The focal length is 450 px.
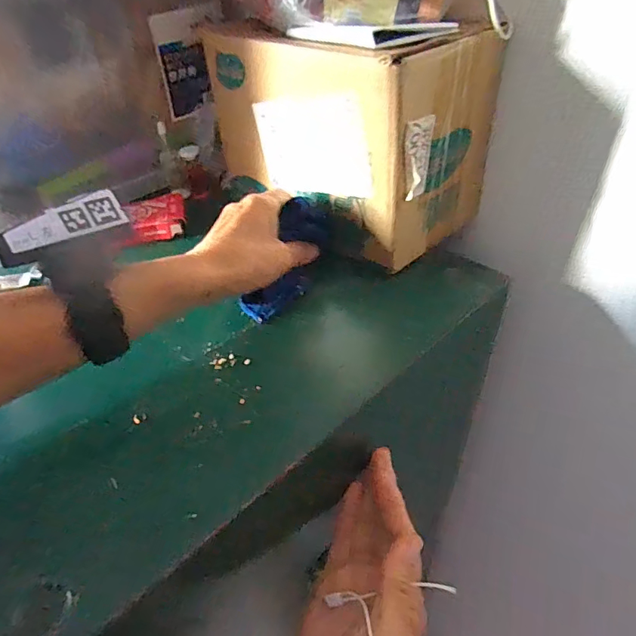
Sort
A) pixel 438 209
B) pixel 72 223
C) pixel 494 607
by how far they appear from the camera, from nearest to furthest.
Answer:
pixel 72 223
pixel 438 209
pixel 494 607

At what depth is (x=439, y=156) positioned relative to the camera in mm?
349

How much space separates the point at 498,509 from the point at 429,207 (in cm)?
102.3

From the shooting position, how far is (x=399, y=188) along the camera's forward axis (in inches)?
12.89

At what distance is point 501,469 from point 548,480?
0.452 ft

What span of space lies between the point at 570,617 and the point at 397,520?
3.189 ft

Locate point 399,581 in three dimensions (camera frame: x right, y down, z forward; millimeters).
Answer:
(46, 150, 256)

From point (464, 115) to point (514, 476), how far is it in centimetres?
100.8

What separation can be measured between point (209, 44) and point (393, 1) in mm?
178

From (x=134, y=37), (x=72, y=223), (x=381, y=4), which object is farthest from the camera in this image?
(x=134, y=37)

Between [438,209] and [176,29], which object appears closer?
[438,209]

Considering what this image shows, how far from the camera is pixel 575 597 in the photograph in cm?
94.6

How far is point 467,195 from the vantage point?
1.324 ft

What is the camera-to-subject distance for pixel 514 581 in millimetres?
1068

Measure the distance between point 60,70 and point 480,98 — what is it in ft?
1.199

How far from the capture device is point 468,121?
0.354m

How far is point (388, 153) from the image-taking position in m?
0.312

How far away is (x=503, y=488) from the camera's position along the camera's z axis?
3.710 ft

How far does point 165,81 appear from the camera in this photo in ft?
1.544

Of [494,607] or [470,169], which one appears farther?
[494,607]

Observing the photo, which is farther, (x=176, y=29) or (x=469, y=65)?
(x=176, y=29)

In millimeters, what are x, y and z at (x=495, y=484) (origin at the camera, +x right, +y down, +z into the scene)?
(455, 426, 1154)

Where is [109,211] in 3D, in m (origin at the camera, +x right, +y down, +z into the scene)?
(-0.116, -0.060, 0.251)
